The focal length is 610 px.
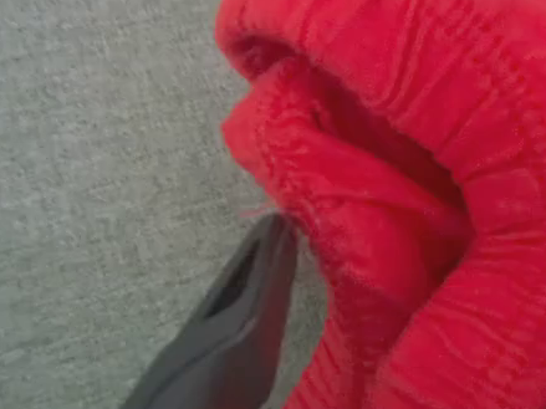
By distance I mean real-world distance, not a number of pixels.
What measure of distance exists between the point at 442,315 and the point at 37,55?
12.3 cm

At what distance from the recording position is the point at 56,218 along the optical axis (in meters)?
0.15

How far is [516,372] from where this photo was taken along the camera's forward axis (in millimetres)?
76

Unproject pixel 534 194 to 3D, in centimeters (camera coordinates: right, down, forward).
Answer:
(3.5, -0.1, 8.0)

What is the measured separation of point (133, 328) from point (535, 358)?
0.09 meters

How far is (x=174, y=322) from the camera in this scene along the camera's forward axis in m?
0.14

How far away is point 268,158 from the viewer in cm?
10.1

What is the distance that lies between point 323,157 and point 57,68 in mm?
90

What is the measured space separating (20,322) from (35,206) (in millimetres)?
25

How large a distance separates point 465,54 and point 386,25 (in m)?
0.01

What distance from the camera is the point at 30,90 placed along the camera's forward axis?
0.525 ft

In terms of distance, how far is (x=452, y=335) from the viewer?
0.08 metres

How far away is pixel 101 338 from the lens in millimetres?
142

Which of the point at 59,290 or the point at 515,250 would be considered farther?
the point at 59,290

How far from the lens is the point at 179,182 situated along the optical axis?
152mm

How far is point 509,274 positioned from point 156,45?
114 millimetres

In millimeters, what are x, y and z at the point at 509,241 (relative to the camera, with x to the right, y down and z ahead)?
(32, 6, 82)

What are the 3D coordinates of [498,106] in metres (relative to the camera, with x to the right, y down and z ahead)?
(0.031, -0.013, 0.080)

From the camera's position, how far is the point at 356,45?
0.09m

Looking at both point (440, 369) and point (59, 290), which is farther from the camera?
point (59, 290)

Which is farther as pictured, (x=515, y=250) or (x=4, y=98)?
(x=4, y=98)
